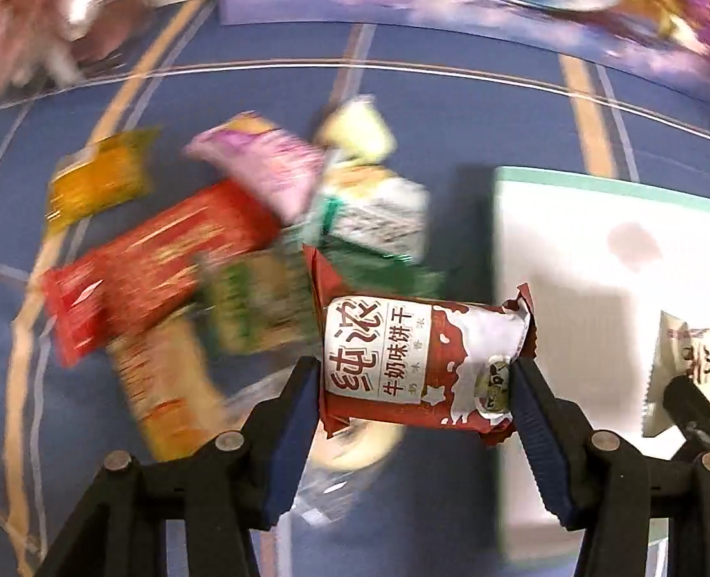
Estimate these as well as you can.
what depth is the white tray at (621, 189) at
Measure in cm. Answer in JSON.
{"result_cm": 21.9}
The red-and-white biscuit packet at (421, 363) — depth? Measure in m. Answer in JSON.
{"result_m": 0.110}
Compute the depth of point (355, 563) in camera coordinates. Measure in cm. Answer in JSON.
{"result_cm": 18.1}
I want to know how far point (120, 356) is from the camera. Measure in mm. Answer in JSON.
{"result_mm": 199}
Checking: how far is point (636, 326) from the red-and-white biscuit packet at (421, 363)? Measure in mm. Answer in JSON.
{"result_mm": 191}
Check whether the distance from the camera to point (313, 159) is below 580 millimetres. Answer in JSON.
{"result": true}
